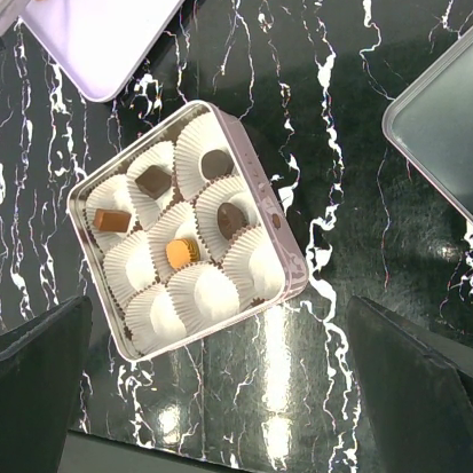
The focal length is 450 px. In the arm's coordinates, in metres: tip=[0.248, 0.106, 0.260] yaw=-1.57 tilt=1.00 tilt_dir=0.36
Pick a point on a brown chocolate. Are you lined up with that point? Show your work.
Brown chocolate: at (155, 181)
Spot straight below the gripper: (366, 281)
Gap right in the picture ≈ -0.193 m
Gap up in the picture ≈ 0.096 m
Picture right, in the arm's axes = (cos(yaw), sin(yaw)) = (cos(-1.57), sin(-1.57)) = (0.001, -1.000)
Picture up, in the arm's axes = (-sin(yaw), cos(yaw)) = (1.000, 0.001)
Move = gap right × picture right + gap up × picture up = -0.193 × (0.001, -1.000) + 0.096 × (1.000, 0.001) = (0.096, 0.193) m
Goal = tip + move = (0.248, 0.106) + (0.096, 0.193) = (0.344, 0.299) m
Length of the move = √(0.096² + 0.193²) = 0.216 m
Lined up (within 0.02 m)? 0.216 ≥ 0.02, so no
